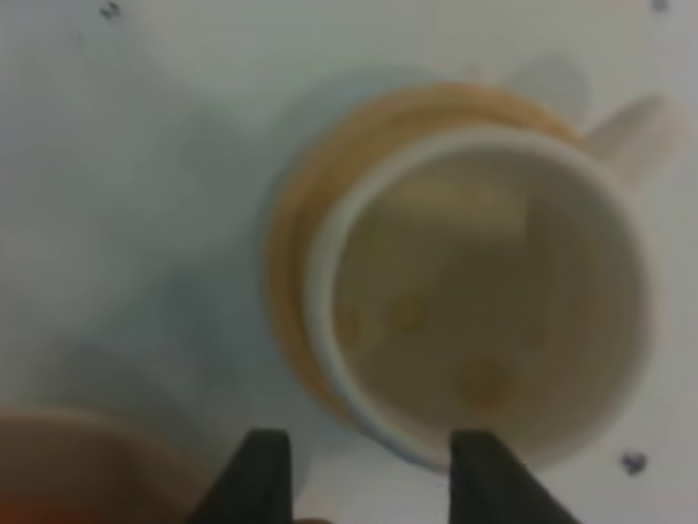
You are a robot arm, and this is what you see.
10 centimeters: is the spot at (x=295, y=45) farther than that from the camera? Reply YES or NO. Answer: YES.
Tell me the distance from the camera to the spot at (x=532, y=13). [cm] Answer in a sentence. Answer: Its depth is about 17.1 centimeters.
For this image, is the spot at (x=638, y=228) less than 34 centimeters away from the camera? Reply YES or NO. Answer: YES.
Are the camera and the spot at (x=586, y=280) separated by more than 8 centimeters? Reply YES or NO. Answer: YES.
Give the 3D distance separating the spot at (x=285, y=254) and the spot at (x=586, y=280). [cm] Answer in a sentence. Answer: That's roughly 6.1 centimeters.
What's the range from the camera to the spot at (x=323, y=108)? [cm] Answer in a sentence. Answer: That's 17.0 centimeters.
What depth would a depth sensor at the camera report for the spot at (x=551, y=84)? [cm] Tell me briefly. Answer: Approximately 17.2 centimeters.
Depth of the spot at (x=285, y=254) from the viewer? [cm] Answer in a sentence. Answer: The camera is 17.2 centimeters from the spot at (x=285, y=254).
